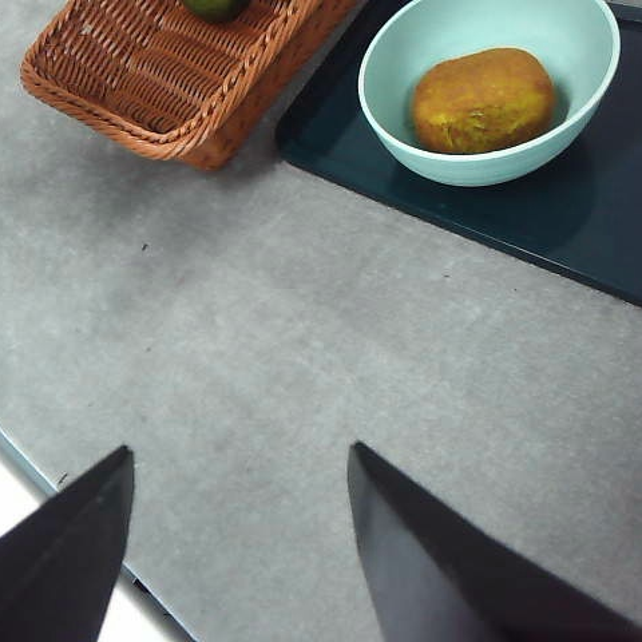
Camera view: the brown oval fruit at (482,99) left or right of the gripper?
Should be right.
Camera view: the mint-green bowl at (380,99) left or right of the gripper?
Should be right.
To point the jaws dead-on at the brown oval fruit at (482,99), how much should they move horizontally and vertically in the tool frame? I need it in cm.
Move 12.1cm right and 6.5cm up.
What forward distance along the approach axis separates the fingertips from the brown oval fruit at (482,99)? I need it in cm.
21.6cm forward.
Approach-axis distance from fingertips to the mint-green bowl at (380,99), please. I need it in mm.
246mm from the fingertips.
